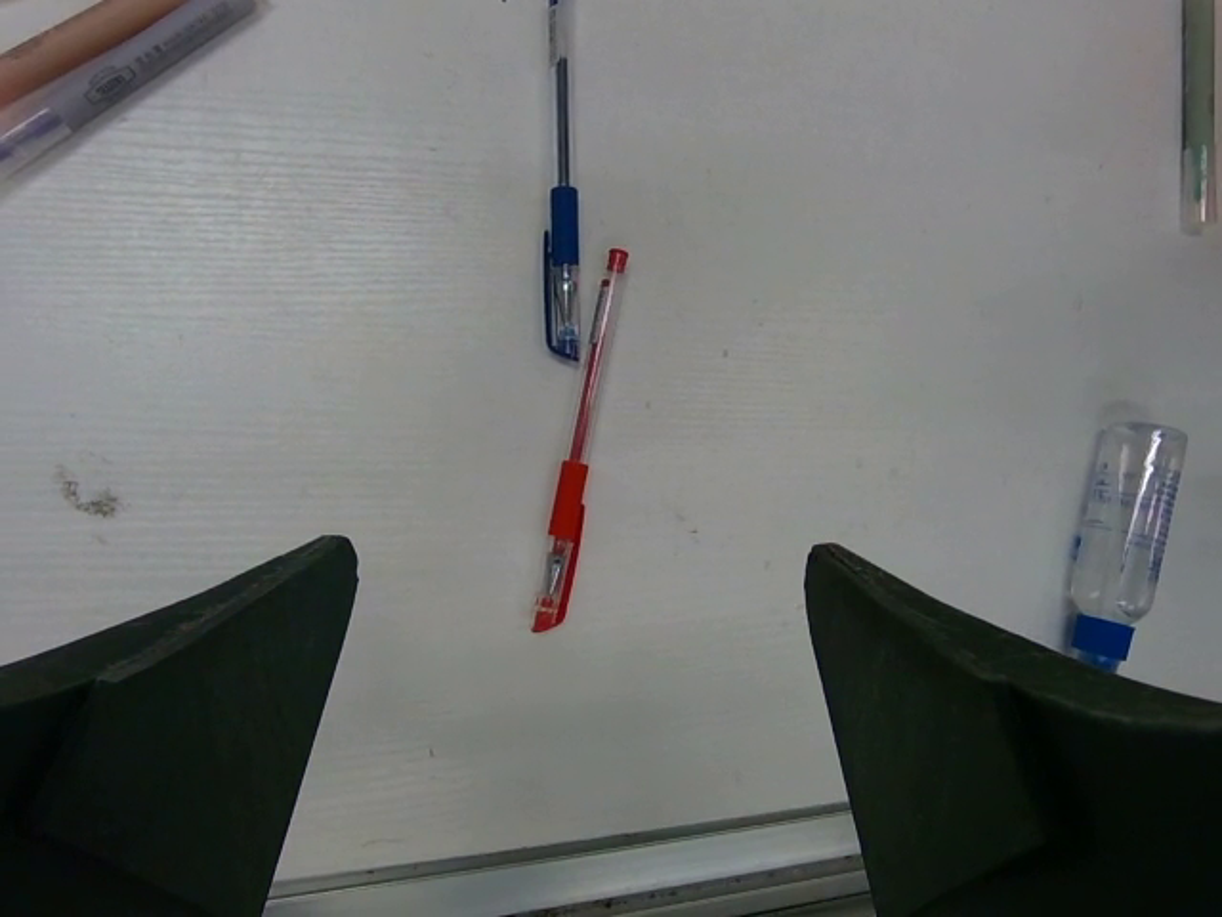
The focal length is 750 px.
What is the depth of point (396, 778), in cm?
27.3
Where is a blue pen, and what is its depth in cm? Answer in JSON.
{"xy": [562, 243], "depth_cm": 27.8}
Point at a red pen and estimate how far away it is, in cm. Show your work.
Location: (569, 488)
Endpoints: (548, 629), (614, 249)
Size in the image = √((614 - 548)² + (629 - 249)²) = 386 px
Actual size ≈ 14.7 cm
Depth = focal length × actual size / size in the image = 750 × 14.7 / 386 = 28.6 cm
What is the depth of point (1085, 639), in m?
0.34
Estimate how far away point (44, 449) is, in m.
0.24
